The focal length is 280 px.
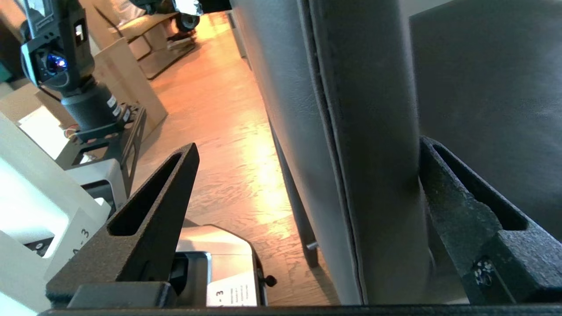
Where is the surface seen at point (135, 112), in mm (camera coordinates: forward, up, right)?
(625, 106, -329)

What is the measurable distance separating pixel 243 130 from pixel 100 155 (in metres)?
0.883

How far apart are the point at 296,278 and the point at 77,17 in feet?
2.433

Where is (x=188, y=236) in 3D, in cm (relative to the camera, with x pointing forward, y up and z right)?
(67.5, -18.3, -22.7)

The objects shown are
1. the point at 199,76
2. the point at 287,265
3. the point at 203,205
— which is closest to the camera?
the point at 287,265

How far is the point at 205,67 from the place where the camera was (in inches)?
89.32

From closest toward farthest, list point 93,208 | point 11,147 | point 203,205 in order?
point 11,147 → point 93,208 → point 203,205

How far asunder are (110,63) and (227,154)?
0.801 meters

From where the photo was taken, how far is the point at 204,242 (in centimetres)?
64.2

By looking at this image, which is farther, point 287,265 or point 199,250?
point 287,265

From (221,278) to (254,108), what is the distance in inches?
42.87

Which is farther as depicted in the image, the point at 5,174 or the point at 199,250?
the point at 199,250

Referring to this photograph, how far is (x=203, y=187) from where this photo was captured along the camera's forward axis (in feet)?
3.786

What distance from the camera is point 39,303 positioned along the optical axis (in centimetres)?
28.6

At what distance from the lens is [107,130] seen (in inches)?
22.39

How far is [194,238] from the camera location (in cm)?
66.5

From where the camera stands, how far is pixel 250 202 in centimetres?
102.3

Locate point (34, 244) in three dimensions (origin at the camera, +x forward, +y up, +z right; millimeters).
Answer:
(378, -115, -336)

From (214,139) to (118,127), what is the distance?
82.4 cm

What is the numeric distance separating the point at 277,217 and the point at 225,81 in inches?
49.75

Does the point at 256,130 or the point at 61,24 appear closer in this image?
the point at 61,24

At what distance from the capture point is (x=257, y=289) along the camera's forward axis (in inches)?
20.36
